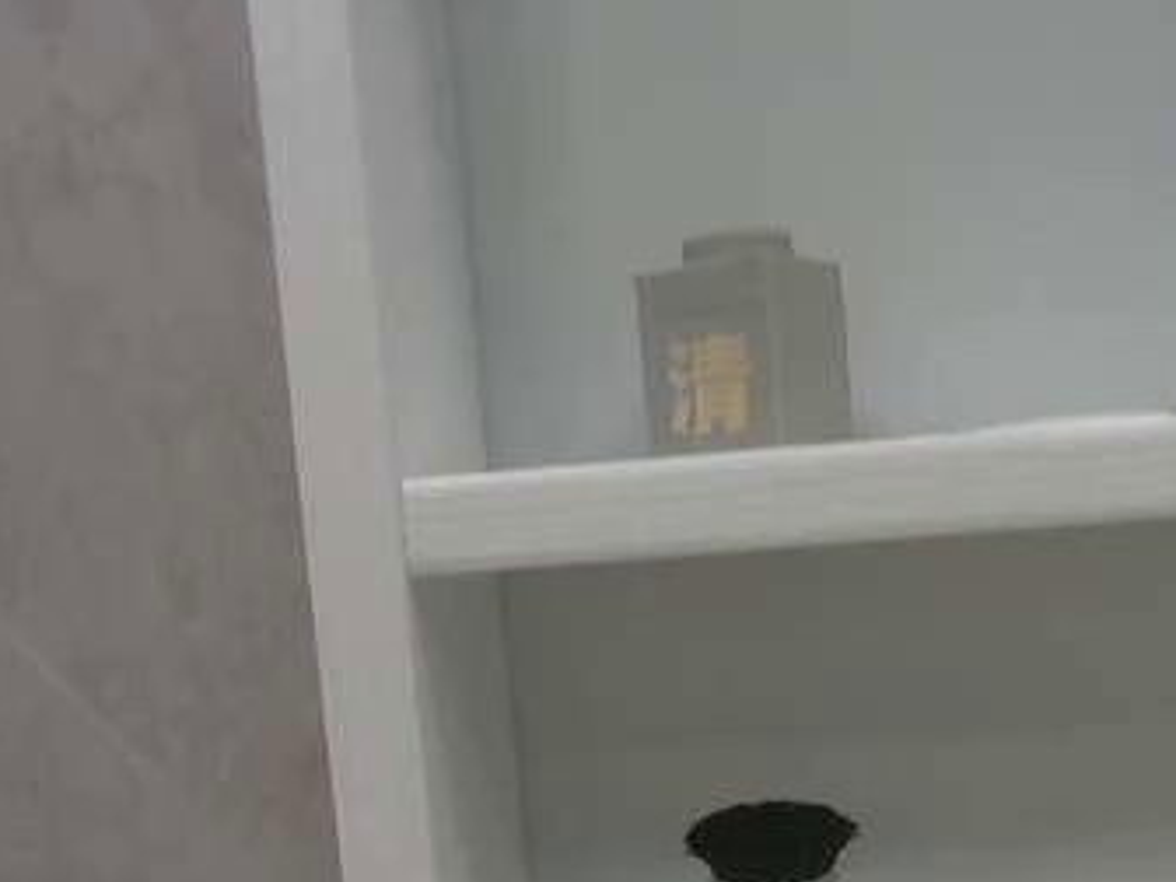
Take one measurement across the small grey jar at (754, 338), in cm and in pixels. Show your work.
Real size ≈ 4.3 cm
Edge pixels: (642, 347), (845, 332)
Size in pixels = √((845 − 642)² + (347 − 332)²) = 204 px
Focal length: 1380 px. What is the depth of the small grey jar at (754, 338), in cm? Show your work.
Distance from the camera = focal length × real size ÷ size in pixels = 1380 × 4.3 ÷ 204 = 29.1 cm
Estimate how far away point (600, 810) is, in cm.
34.2
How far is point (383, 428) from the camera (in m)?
0.238
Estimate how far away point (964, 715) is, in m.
0.335
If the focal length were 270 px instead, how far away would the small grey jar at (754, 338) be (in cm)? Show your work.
Distance from the camera = focal length × real size ÷ size in pixels = 270 × 4.3 ÷ 204 = 5.7 cm
